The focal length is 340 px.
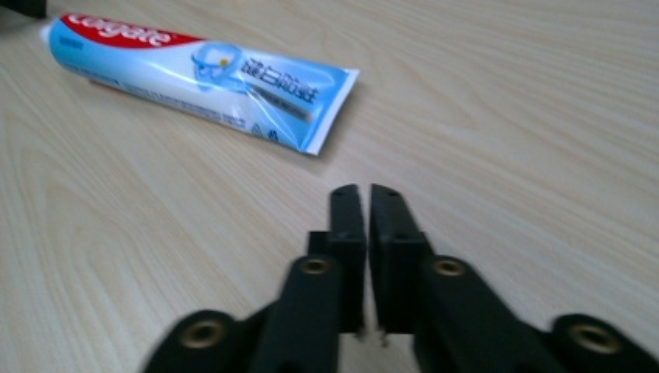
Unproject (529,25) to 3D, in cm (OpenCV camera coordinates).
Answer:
(12.4, -9.9, 20.7)

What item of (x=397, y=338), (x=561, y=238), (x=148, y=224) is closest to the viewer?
(x=397, y=338)

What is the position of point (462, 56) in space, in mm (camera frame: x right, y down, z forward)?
(79, -77, 199)

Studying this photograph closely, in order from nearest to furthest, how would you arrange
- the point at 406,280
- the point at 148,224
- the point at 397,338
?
the point at 406,280, the point at 397,338, the point at 148,224

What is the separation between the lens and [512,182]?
15.1 cm

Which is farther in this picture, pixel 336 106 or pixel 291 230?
pixel 336 106

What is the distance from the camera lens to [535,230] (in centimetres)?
13.7

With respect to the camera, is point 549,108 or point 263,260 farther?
point 549,108

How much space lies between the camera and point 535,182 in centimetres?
14.9

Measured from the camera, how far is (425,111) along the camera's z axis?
179 millimetres

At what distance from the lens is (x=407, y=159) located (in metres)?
0.163

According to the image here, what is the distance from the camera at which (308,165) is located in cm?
16.8

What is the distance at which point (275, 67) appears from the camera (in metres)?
0.179

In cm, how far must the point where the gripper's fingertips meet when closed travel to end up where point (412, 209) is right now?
4.5

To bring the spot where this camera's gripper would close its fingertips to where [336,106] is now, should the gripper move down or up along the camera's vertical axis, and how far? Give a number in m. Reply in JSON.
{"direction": "up", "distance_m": 0.047}

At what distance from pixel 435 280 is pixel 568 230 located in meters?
0.105

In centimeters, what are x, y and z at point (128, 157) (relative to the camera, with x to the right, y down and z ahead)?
(-11.0, -1.6, 18.4)

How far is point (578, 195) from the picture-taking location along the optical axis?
0.144 m

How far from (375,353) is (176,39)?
0.189 metres

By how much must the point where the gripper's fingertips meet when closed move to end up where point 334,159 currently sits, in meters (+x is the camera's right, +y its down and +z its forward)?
(-0.006, -0.020, 0.056)

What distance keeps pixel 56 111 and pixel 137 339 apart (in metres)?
0.171

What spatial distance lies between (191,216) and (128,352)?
59 millimetres

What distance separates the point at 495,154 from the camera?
0.523 ft

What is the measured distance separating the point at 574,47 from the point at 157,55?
0.235 m

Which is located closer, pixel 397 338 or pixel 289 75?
pixel 397 338

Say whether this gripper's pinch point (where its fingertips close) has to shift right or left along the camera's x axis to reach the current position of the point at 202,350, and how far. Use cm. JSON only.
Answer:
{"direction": "left", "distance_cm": 2.8}

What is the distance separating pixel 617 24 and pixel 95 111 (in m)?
0.320
